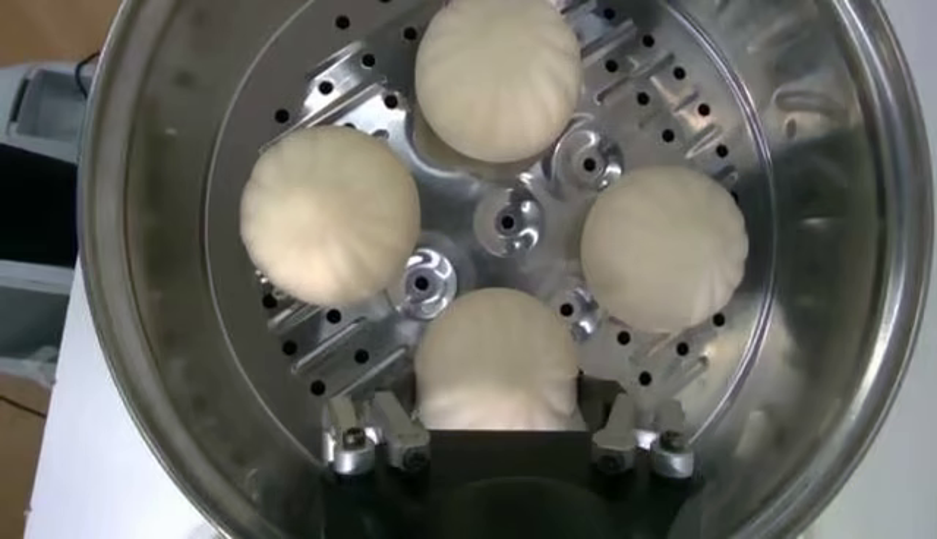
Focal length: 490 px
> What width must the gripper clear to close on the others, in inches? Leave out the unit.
2.9
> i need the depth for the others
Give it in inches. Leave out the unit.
7.8
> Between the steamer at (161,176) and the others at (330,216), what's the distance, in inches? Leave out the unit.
2.5
